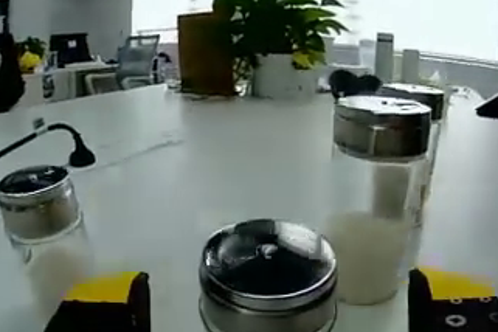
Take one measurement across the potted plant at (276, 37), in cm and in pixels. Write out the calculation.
Real size ~ 31.2 cm
Opposite edges: (231, 48), (339, 23)
Size in the image = sqrt((339 - 231)**2 + (48 - 23)**2) = 111 px
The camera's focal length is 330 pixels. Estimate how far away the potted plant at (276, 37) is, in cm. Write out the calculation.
Depth = focal length * real size / size in the image = 330 * 31.2 / 111 = 92.8 cm
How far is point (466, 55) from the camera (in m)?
2.012
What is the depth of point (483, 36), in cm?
192.3
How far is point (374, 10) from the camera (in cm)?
225.5
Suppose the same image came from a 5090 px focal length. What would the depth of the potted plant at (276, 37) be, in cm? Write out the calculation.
Depth = focal length * real size / size in the image = 5090 * 31.2 / 111 = 1430.7 cm
